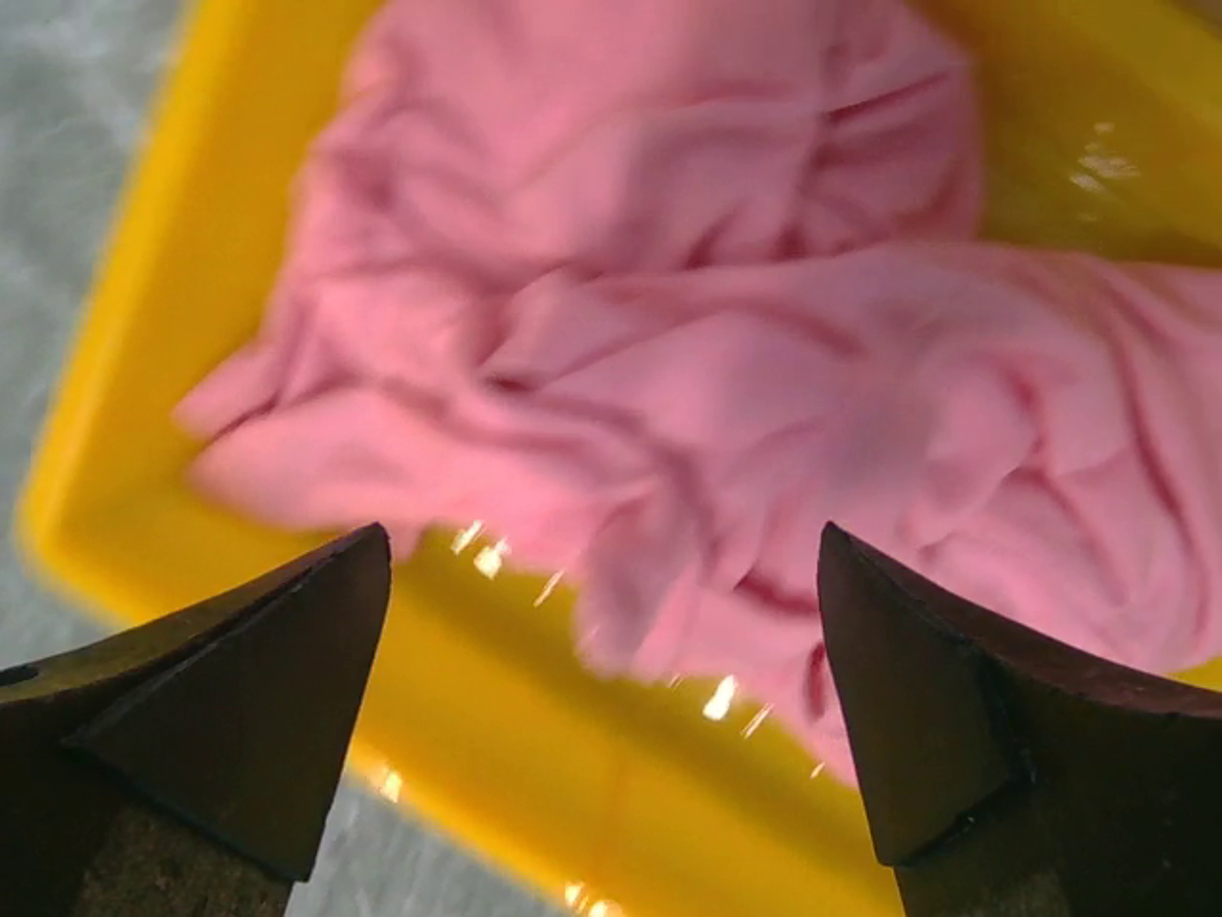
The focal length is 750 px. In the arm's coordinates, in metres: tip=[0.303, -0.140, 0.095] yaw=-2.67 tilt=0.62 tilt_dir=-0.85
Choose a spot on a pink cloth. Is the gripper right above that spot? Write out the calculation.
Pink cloth: at (631, 297)
Going straight down, the gripper lands at: (627, 498)
Gap right in the image ≈ -0.002 m
Gap up in the image ≈ 0.045 m
Image right, in the arm's axes = (cos(yaw), sin(yaw)) = (cos(-2.67), sin(-2.67)) = (-0.891, -0.454)
Image up, in the arm's axes = (-sin(yaw), cos(yaw)) = (0.454, -0.891)
Move = gap right × image right + gap up × image up = -0.002 × (-0.891, -0.454) + 0.045 × (0.454, -0.891) = (0.022, -0.039) m
New position = tip + move = (0.303, -0.140) + (0.022, -0.039) = (0.325, -0.179) m
Distance to move = √(0.022² + (-0.039)²) = 0.045 m
Lined up (within 0.02 m)? 0.045 ≥ 0.02, so no
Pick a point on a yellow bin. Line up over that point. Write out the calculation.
Yellow bin: at (634, 803)
Going straight down, the gripper lands at: (627, 498)
Gap right in the image ≈ -0.003 m
Gap up in the image ≈ -0.112 m
Image right, in the arm's axes = (cos(yaw), sin(yaw)) = (cos(-2.67), sin(-2.67)) = (-0.891, -0.454)
Image up, in the arm's axes = (-sin(yaw), cos(yaw)) = (0.454, -0.891)
Move = gap right × image right + gap up × image up = -0.003 × (-0.891, -0.454) + (-0.112) × (0.454, -0.891) = (-0.048, 0.101) m
New position = tip + move = (0.303, -0.140) + (-0.048, 0.101) = (0.255, -0.039) m
Distance to move = √((-0.048)² + 0.101²) = 0.112 m
Lined up before the move (within 0.02 m)? 0.112 ≥ 0.02, so no
